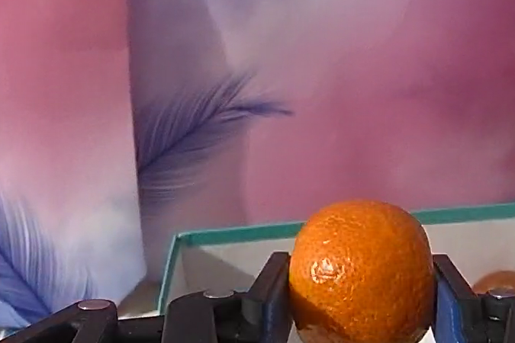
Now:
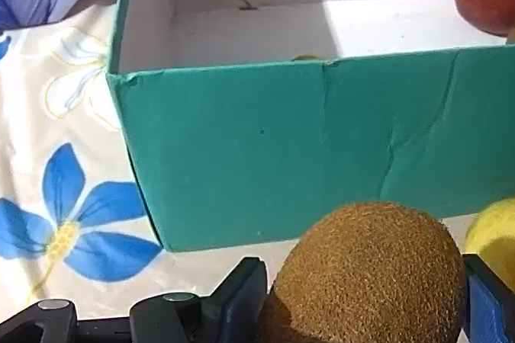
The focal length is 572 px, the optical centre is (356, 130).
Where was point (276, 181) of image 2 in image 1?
out of view
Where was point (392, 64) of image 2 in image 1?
out of view
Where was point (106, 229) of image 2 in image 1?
out of view
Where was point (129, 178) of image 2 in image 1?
out of view
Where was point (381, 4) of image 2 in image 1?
hidden
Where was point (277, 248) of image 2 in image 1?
out of view
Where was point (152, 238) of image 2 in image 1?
out of view
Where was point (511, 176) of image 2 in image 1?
out of view
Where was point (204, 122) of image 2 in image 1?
out of view
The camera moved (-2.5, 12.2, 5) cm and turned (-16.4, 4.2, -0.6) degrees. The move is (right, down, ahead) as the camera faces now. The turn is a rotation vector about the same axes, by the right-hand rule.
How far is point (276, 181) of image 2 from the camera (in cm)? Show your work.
In image 1: out of view, so can't triangulate
Estimated depth ~ 23.8 cm
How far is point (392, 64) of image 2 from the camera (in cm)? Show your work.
In image 1: out of view, so can't triangulate
Estimated depth ~ 20.4 cm
